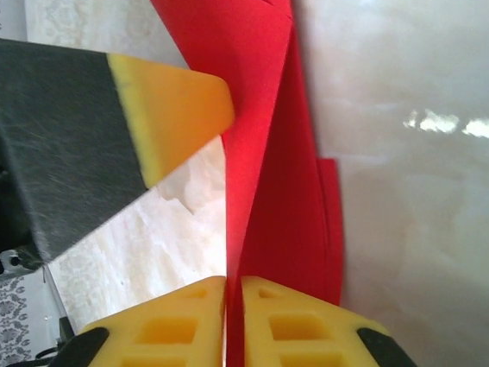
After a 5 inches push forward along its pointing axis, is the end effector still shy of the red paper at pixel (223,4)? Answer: No.
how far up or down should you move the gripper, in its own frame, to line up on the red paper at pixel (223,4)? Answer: Up: 2.8 inches.
